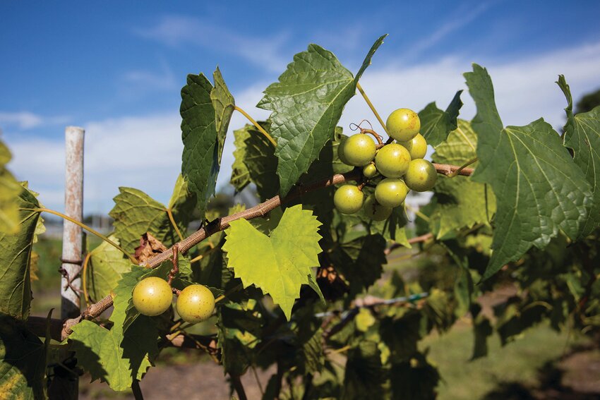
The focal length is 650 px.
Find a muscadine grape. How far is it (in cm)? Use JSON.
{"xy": [195, 303], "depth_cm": 38.7}
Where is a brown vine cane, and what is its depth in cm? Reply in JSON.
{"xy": [224, 225], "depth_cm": 42.8}
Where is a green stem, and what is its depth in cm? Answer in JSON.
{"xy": [85, 228], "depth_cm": 45.4}
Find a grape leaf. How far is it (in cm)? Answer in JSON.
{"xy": [524, 178], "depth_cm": 41.2}
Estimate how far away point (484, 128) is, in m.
0.40
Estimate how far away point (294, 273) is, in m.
0.40
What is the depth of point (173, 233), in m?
0.55
